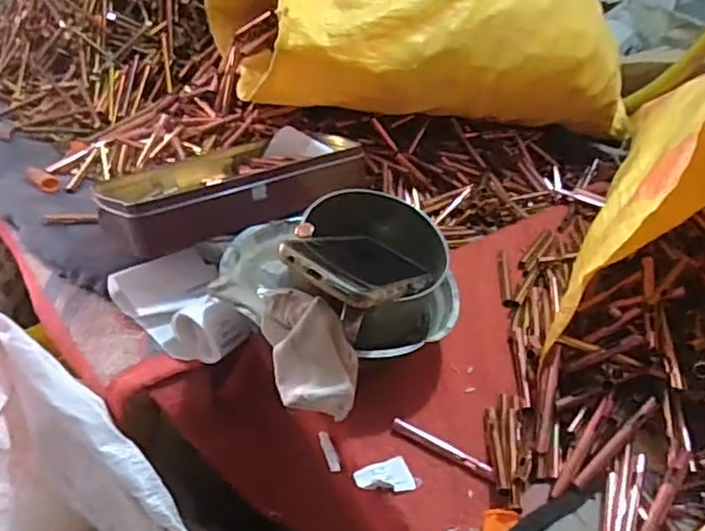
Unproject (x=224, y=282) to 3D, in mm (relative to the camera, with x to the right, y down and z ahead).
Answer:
(-101, 14, 496)

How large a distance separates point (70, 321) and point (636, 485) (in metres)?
0.51

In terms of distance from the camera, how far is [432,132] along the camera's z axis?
93.1 centimetres

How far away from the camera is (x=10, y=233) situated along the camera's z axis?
2.353 ft

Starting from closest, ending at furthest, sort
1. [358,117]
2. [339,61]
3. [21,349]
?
[21,349] < [339,61] < [358,117]

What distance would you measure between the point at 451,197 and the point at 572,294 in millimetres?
342

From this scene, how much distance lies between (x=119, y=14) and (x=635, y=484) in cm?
92.3

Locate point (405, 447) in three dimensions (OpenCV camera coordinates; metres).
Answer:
(0.041, 0.139, 0.480)

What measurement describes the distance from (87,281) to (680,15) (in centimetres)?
93.8

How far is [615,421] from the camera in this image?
461 millimetres

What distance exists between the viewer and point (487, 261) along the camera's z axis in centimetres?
68.6

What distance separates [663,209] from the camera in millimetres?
441

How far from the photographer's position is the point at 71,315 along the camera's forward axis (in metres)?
0.60

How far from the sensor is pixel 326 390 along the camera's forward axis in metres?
0.44

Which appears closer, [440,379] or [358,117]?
[440,379]

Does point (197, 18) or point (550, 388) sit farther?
point (197, 18)

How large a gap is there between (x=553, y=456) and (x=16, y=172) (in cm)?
70.0

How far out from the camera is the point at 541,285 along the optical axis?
643 millimetres

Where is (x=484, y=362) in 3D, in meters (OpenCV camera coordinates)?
(0.119, 0.088, 0.563)

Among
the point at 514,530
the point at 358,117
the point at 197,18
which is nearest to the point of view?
the point at 514,530

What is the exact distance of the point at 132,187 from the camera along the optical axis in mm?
680

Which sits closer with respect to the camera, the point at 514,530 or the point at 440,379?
the point at 514,530

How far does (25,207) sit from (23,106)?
284mm
